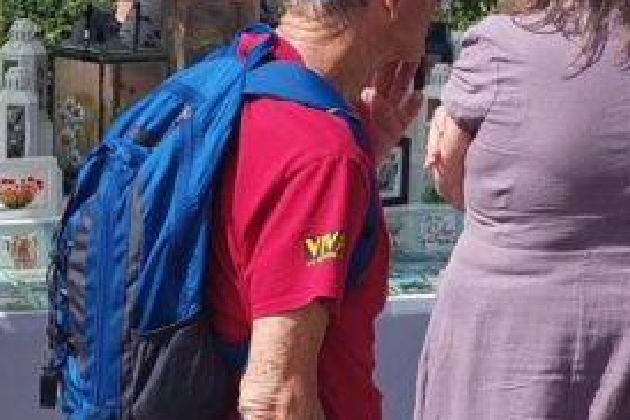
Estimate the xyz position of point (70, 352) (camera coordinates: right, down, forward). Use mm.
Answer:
(-310, 181, 2552)

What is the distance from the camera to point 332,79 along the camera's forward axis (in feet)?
8.13

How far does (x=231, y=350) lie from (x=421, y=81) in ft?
8.03

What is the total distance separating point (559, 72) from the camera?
3224mm

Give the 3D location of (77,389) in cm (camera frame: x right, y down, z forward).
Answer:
(-30, 22, 251)

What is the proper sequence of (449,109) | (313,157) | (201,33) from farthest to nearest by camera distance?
(201,33) → (449,109) → (313,157)

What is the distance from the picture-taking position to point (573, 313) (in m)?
3.30

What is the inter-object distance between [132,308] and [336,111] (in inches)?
13.4

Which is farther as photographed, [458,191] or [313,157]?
[458,191]

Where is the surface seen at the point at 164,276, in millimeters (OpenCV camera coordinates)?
(-179, 79, 2391)

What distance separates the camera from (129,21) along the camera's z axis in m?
4.81

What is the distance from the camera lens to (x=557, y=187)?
128 inches

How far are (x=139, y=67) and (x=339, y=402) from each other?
226cm

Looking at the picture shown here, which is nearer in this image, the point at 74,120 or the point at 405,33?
the point at 405,33

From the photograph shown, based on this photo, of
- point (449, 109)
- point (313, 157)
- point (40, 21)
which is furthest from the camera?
point (40, 21)

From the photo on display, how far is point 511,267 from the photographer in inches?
131

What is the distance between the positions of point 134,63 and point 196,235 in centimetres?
230

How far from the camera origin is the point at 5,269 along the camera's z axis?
4534 mm

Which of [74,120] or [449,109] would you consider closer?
[449,109]

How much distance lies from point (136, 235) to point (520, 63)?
104 centimetres

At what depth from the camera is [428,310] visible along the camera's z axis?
4464mm

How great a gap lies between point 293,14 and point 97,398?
1.75ft

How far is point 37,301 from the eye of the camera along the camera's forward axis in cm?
431
